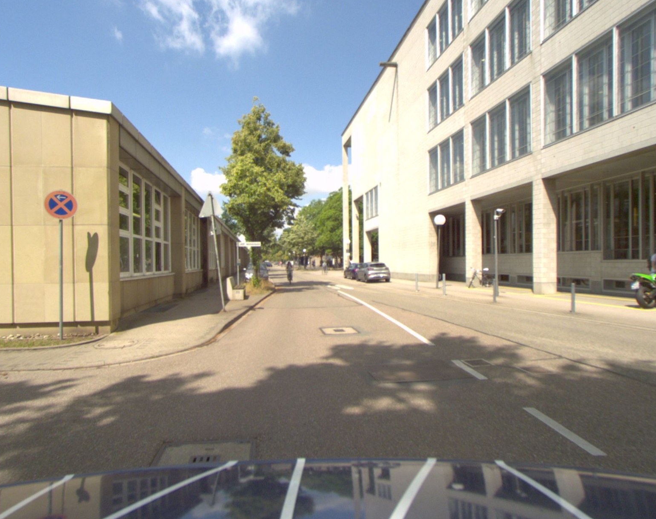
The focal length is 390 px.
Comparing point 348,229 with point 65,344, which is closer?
point 65,344

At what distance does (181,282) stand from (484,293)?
508 inches

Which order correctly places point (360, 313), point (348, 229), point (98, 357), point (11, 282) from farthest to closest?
point (348, 229)
point (360, 313)
point (11, 282)
point (98, 357)

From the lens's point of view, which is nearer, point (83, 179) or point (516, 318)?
point (83, 179)

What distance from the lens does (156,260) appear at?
15.5 m

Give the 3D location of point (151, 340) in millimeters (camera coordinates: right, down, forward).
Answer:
(-3851, 1763, 8087)

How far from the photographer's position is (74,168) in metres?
7.84

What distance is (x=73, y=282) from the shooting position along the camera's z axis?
7.85m

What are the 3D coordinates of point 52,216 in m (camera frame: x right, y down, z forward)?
(-5.53, -0.84, 7.35)

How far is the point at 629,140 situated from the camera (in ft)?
41.1

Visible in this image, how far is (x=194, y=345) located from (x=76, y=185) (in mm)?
4238

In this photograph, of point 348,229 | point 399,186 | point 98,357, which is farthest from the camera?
point 348,229

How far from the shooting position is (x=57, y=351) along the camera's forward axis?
6994mm

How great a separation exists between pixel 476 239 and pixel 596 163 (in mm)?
7847

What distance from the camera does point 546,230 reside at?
16.2 meters

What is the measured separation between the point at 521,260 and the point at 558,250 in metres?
2.68

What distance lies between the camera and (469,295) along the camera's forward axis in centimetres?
1650

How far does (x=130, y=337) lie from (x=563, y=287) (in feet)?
60.8

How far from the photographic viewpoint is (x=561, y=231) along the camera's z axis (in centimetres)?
1886

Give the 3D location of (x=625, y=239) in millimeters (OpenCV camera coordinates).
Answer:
(13328, -862, 18511)

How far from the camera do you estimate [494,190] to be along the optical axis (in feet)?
63.8

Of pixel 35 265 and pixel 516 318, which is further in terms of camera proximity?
pixel 516 318

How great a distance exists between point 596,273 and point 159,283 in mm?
17509
